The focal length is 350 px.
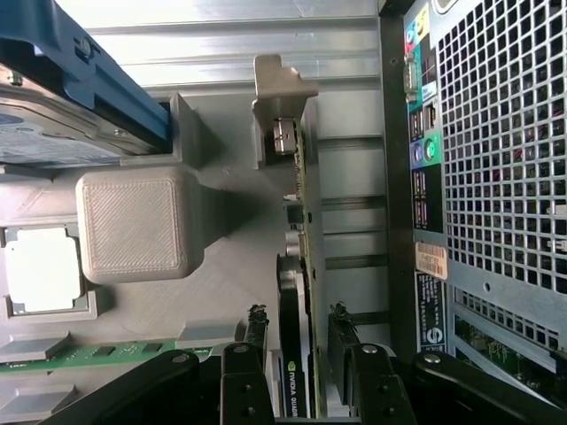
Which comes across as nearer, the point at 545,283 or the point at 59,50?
the point at 59,50

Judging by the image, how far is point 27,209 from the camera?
8.62 inches

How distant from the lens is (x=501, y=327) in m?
0.15

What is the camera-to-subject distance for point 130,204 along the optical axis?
0.282ft

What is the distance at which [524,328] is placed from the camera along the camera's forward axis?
5.06 inches

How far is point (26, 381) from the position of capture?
223mm

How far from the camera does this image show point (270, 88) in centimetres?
10.6

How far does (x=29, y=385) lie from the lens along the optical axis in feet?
0.73

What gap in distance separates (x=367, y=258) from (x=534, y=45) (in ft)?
0.50

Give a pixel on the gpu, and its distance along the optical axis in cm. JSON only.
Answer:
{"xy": [307, 221], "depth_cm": 14.9}

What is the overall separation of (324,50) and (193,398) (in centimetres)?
21.6

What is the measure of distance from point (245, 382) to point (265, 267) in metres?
0.14

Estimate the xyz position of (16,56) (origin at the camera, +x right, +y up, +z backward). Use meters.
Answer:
(-0.060, 0.036, -0.078)

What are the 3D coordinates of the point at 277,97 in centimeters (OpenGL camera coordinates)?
(-0.2, 3.7, -10.9)

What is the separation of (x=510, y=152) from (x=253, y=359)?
117 mm

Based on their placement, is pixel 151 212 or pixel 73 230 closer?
pixel 151 212

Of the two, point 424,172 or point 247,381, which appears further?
point 424,172

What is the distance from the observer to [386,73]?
21.4cm
